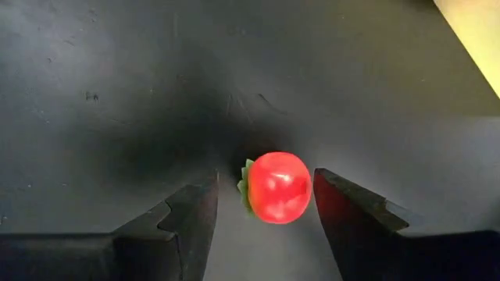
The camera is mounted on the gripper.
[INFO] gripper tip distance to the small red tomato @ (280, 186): 4 millimeters
